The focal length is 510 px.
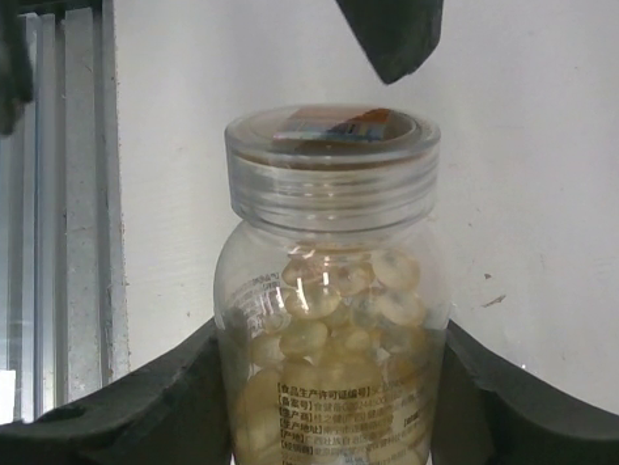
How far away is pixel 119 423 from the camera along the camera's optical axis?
6.9 centimetres

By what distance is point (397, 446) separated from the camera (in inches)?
4.09

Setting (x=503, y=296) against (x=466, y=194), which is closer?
(x=503, y=296)

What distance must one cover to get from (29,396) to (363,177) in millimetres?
324

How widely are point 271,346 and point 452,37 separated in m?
0.337

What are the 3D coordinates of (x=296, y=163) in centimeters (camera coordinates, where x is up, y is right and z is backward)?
(1.1, -0.2, -8.2)

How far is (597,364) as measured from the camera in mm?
289

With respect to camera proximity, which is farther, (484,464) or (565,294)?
(565,294)

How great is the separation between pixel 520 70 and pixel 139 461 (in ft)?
1.197

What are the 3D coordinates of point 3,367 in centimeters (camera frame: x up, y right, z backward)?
(-8.6, -19.6, -33.0)

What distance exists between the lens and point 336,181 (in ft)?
0.267

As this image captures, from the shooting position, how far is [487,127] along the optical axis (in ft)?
1.130

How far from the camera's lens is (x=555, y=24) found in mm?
365

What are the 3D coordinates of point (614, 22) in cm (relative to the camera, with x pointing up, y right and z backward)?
(15.1, 22.0, -36.0)

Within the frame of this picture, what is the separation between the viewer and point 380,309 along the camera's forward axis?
3.61 inches

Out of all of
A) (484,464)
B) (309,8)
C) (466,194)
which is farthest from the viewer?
(309,8)

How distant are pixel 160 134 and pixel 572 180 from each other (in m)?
0.283

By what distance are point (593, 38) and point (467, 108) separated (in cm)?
10.8

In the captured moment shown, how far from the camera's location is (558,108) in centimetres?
34.4

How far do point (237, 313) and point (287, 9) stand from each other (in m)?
0.344

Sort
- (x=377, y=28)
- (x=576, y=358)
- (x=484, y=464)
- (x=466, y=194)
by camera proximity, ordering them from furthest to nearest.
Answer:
(x=466, y=194) → (x=576, y=358) → (x=377, y=28) → (x=484, y=464)

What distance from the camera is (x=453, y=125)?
1.141ft

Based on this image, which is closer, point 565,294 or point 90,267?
point 565,294
